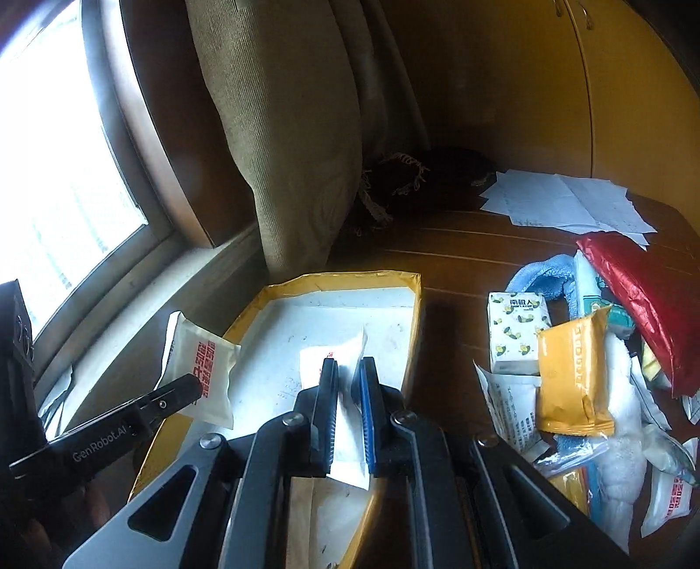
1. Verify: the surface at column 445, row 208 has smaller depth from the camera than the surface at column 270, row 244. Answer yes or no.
No.
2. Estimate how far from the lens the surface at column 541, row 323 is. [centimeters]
17.5 cm.
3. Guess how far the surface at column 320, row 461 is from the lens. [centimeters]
6.5 cm.
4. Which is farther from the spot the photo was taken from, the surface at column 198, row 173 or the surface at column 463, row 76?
The surface at column 463, row 76.
